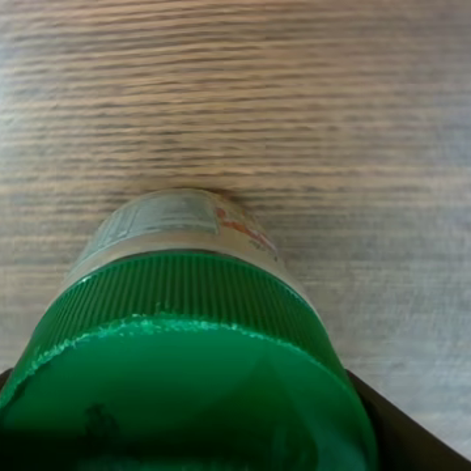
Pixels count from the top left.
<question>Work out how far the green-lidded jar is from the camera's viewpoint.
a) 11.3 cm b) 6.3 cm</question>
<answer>b</answer>
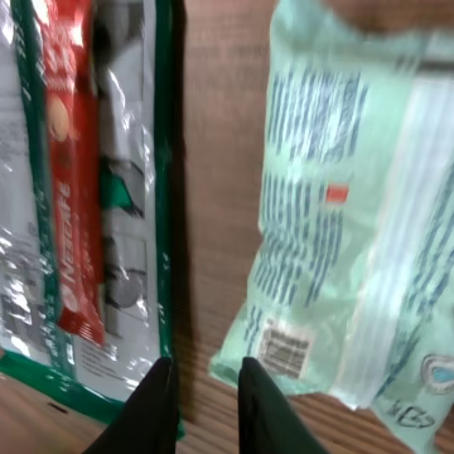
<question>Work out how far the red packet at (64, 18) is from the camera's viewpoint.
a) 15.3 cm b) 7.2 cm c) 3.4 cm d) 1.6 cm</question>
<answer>a</answer>
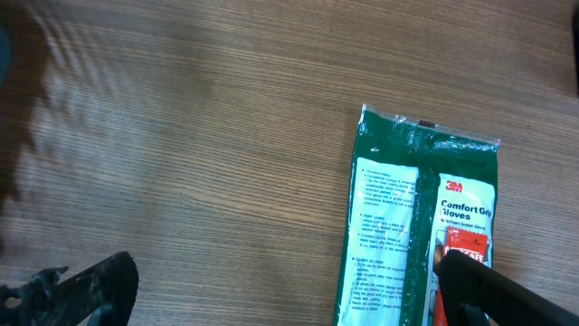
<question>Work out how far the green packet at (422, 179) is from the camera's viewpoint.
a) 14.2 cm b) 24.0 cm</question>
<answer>b</answer>
